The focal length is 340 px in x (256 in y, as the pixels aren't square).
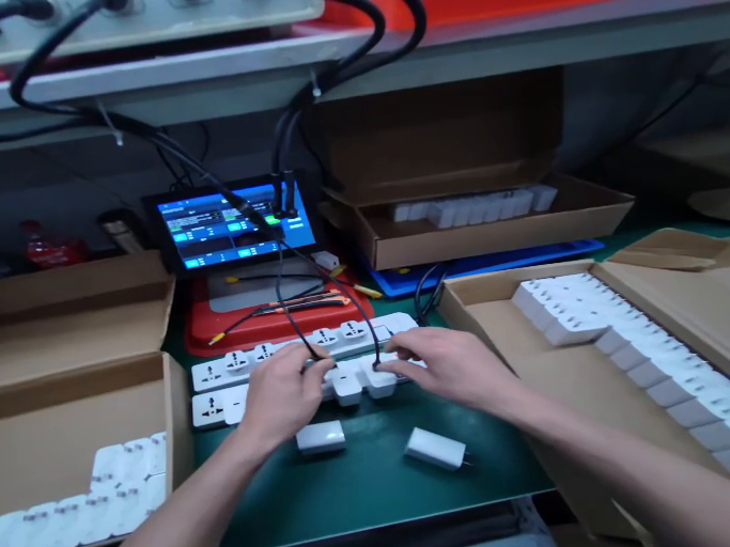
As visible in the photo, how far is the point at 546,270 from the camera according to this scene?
611mm

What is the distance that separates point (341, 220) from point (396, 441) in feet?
1.91

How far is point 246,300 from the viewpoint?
592 millimetres

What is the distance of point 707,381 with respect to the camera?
0.48 meters

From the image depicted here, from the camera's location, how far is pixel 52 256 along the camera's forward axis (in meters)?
0.57

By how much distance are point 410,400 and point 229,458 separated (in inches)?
10.61

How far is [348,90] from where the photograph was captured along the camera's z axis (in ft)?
1.11

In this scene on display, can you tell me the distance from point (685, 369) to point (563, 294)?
177 millimetres

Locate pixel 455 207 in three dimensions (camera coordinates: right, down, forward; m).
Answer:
(0.179, -0.180, 0.761)

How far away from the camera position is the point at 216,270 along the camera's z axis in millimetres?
656

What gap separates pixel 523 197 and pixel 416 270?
0.31 meters

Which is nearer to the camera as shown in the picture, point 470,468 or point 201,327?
point 470,468

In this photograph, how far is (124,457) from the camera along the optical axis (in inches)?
14.02

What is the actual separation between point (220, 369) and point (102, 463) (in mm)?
198

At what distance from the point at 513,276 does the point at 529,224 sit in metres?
0.12

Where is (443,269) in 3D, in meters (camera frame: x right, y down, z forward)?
(0.138, -0.007, 0.662)

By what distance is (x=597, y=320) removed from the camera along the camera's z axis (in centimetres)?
55.3

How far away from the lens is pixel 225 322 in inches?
21.81

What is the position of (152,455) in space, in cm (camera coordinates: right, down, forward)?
(-25.8, 29.5, 36.3)
